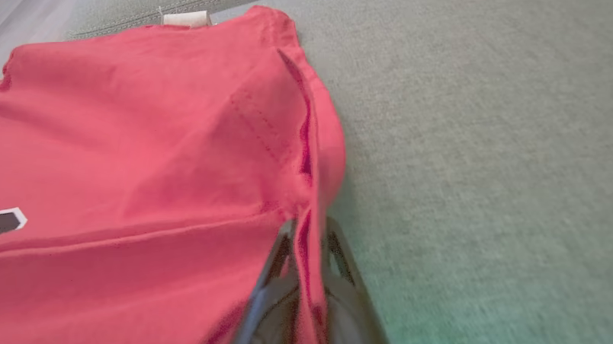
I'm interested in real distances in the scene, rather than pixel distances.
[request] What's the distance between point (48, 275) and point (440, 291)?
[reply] 0.128 metres
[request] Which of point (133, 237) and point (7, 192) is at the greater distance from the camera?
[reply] point (7, 192)
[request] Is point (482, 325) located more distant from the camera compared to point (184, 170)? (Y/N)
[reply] N
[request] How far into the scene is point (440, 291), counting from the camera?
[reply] 0.113 metres
